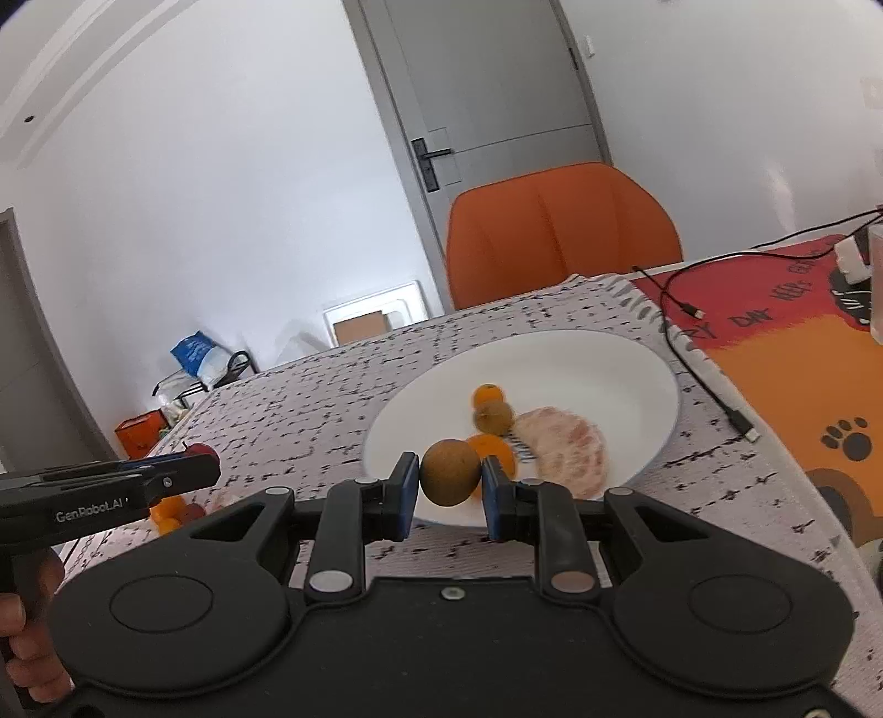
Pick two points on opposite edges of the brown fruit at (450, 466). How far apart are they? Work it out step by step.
True size ≈ 2.2 cm
Edge pixels: (450, 439), (450, 506)
Apparent size = 506 − 439 = 67 px
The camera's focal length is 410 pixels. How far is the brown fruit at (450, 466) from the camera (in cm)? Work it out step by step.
Distance from the camera = focal length × true size / apparent size = 410 × 2.2 / 67 = 13.5 cm
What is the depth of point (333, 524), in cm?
7.5
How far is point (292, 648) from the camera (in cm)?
4.1
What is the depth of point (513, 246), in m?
0.775
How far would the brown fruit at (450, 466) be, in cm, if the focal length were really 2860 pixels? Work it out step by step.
Distance from the camera = focal length × true size / apparent size = 2860 × 2.2 / 67 = 93.9 cm
